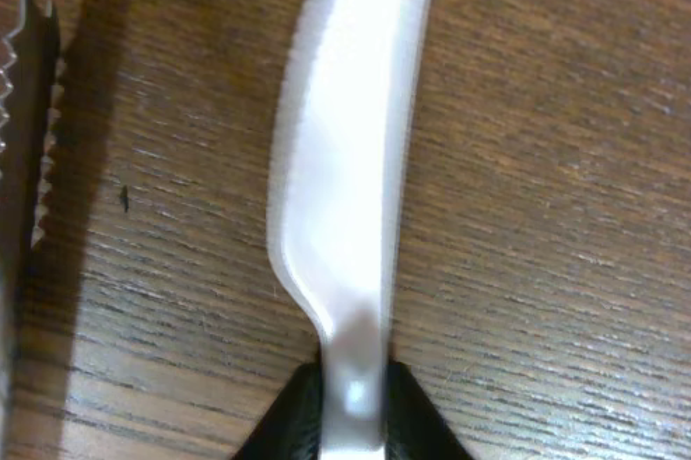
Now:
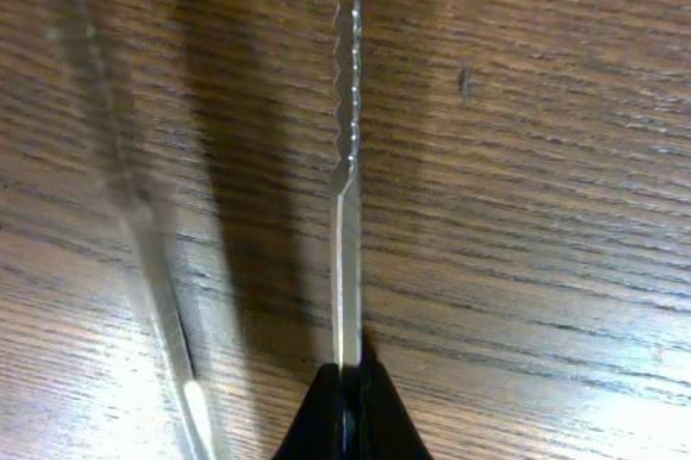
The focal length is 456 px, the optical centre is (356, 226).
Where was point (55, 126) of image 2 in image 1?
out of view
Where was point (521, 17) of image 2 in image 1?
[165, 151]
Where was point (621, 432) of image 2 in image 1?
out of view
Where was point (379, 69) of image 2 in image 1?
[54, 176]
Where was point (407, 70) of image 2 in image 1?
[78, 180]
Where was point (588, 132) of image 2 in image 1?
[221, 245]
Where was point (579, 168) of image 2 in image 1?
[216, 273]
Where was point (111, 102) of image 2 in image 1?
out of view
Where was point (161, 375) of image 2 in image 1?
out of view
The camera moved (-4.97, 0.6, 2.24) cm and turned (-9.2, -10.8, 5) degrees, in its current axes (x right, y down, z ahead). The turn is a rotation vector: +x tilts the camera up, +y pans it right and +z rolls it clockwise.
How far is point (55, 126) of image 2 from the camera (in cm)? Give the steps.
Match in image 1: out of view, so can't triangulate
Estimated depth ~ 9.1 cm
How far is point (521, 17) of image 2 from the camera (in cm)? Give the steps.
Match in image 1: (165, 151)
Lens distortion: small
Corrected for the turn = (165, 151) rotated by (9.2, 10.8, -5) degrees = (246, 93)
Disparity in x = 246 - 521 = -275 px
Pixels from centre = 246 - 356 = -110 px
Depth = (focal length * move right - pixels from centre * move ahead) / disparity = (456 * (-4.97) - (-110) * 2.24) / (-275) = (-2266.32 - (-246.4)) / (-275) = -2019.92 / (-275) = 7.3 cm
